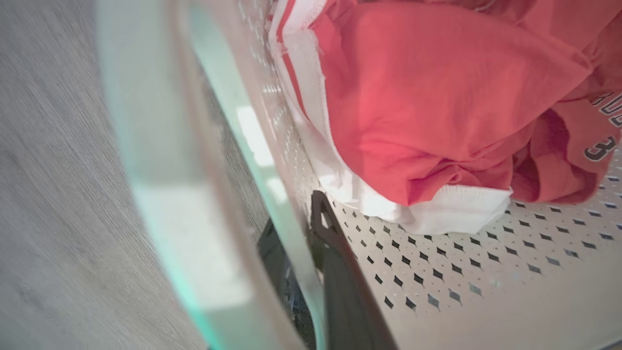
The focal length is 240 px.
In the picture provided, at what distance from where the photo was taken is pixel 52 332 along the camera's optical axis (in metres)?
0.45

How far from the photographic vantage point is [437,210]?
16.3cm

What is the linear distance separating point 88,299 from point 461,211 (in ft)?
2.05

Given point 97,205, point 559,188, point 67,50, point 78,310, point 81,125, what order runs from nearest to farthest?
point 559,188
point 67,50
point 81,125
point 97,205
point 78,310

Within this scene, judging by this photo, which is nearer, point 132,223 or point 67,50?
point 67,50

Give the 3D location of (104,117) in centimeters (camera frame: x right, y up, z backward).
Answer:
(-28.2, 6.9, -31.9)

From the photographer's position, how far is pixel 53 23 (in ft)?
0.90

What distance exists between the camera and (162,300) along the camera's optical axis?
442 mm

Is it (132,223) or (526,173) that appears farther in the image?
(132,223)

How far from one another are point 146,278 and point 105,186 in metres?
0.18

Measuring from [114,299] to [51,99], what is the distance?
1.194 feet

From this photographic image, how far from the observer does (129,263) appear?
15.95 inches

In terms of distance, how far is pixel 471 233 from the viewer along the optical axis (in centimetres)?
16.9

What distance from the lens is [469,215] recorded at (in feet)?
0.53

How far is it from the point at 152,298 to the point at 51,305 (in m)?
0.20

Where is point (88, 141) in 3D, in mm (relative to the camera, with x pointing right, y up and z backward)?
(-314, 37, -328)

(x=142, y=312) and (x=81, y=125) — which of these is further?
(x=142, y=312)

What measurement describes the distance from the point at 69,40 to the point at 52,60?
0.04 m

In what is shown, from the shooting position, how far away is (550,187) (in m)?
0.16

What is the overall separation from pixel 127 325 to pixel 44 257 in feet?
0.66

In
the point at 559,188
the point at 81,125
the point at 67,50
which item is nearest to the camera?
the point at 559,188

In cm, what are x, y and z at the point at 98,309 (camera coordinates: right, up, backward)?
(-40.9, -27.4, -43.9)

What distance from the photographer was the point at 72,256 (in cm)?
39.0
